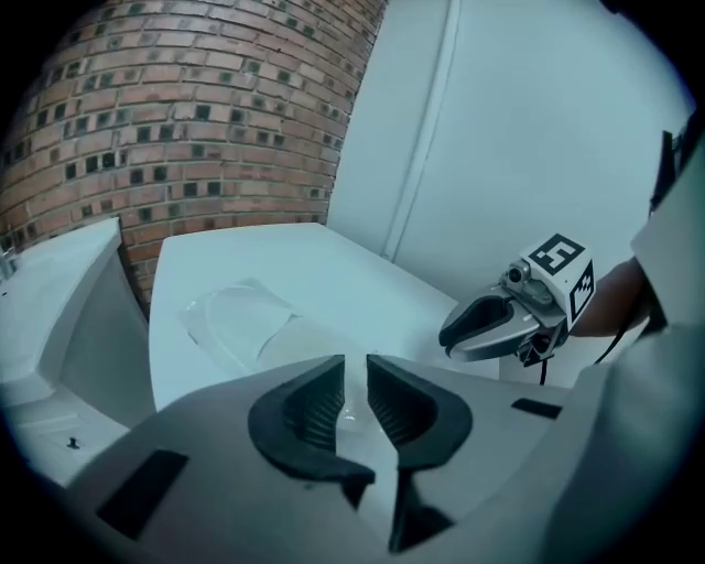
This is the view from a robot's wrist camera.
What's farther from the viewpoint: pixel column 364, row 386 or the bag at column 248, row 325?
The bag at column 248, row 325
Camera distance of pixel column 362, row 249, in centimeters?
About 59.0 cm
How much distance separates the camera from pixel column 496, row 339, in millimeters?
About 125 mm
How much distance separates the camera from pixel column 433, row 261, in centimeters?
About 51.9 cm
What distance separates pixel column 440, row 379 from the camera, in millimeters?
About 72 mm
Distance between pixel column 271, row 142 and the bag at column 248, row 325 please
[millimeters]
About 609 mm
